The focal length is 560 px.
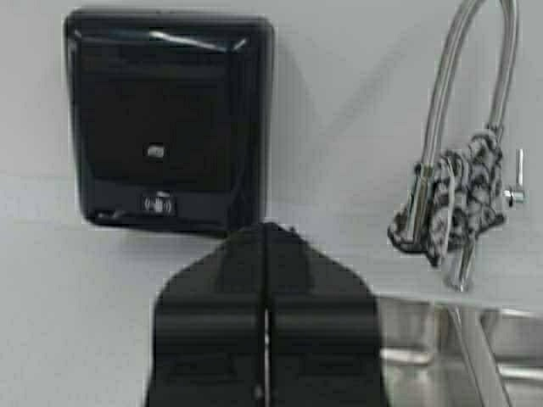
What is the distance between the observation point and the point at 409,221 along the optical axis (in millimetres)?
765

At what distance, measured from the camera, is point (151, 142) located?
0.829 metres

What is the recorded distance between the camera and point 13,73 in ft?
3.294

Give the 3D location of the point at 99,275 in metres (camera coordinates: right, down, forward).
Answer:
(-0.297, 0.094, 0.962)

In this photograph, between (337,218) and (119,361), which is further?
(337,218)

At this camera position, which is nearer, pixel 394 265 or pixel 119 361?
pixel 119 361

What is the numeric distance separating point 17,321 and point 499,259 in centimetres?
80.6

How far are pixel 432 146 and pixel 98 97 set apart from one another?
47.6cm

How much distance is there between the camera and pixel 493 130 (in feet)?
2.790

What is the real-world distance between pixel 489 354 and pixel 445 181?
293 millimetres

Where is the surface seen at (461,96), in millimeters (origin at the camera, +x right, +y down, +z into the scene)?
(305, -201, 910)

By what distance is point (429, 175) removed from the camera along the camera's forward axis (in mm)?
727

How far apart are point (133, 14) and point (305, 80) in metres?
0.290

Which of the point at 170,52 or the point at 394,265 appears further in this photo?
the point at 394,265

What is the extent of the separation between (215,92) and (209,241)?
1.182 feet

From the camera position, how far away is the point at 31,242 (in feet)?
3.444

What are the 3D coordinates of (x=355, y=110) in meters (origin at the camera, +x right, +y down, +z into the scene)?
(0.137, -0.185, 0.948)

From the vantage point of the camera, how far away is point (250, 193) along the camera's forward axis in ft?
2.860

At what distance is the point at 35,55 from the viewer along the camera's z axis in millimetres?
985

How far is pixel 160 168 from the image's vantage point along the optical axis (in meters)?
0.843

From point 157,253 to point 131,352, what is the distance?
28.1 cm
